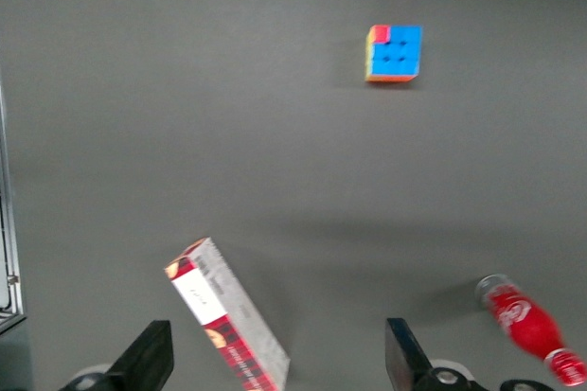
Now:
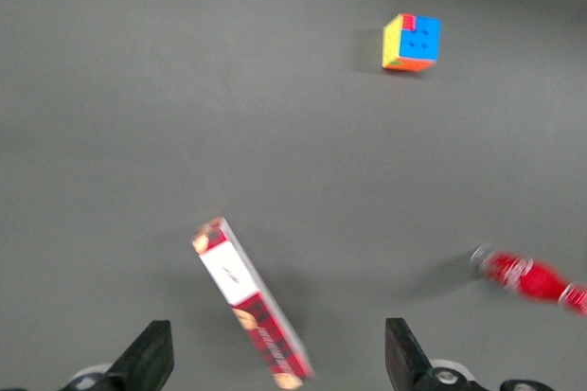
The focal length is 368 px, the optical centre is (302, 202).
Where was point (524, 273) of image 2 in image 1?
[517, 319]
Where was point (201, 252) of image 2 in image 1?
[172, 277]
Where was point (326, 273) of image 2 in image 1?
[310, 293]
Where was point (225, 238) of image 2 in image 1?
[194, 265]
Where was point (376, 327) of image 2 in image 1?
[365, 349]
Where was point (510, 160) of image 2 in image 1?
[530, 178]
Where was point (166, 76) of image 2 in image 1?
[149, 106]
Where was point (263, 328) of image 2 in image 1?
[233, 347]
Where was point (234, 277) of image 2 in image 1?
[203, 301]
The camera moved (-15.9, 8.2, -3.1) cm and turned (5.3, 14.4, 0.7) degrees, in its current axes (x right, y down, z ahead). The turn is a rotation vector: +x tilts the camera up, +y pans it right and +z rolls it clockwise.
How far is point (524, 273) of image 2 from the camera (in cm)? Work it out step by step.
Same point in image 1: (517, 319)
Lens distortion: small
Without the rotation = (517, 319) rotated by (-5.3, -14.4, -0.7) degrees = (413, 341)
Disparity in x = 413 − 524 = -111 px
Pixels from centre = 413 − 302 = 111 px
Depth = (focal length × move right − pixels from centre × move ahead) ÷ disparity = (368 × (-15.9) − 111 × (-3.1)) ÷ (-111) = (-5851.2 − (-344.1)) ÷ (-111) = -5507.1 ÷ (-111) = 49.6 cm
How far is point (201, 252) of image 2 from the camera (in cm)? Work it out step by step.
Same point in image 1: (172, 277)
Lens distortion: small
Without the rotation = (172, 277) rotated by (-5.3, -14.4, -0.7) degrees = (51, 329)
Disparity in x = 51 − 201 = -150 px
Pixels from centre = 51 − 302 = -251 px
Depth = (focal length × move right − pixels from centre × move ahead) ÷ disparity = (368 × (-15.9) − (-251) × (-3.1)) ÷ (-150) = (-5851.2 − 778.1) ÷ (-150) = -6629.3 ÷ (-150) = 44.2 cm
